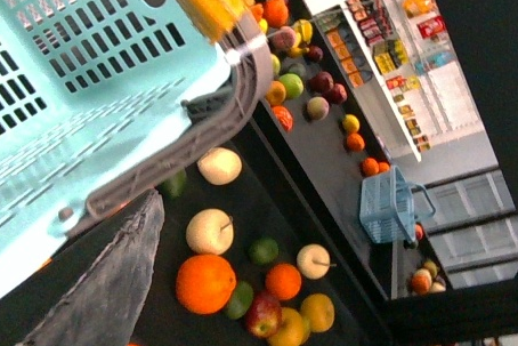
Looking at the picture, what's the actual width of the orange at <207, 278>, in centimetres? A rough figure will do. Edge to edge, the orange at <207, 278> spans 10cm.
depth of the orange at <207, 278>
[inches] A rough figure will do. The orange at <207, 278> sits 29in from the camera.
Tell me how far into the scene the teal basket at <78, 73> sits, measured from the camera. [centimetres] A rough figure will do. From the viewpoint of this photo, the teal basket at <78, 73> is 46cm away.
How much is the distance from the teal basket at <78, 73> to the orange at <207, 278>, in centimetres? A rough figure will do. Measured in 3D, the distance from the teal basket at <78, 73> to the orange at <207, 278> is 43cm.
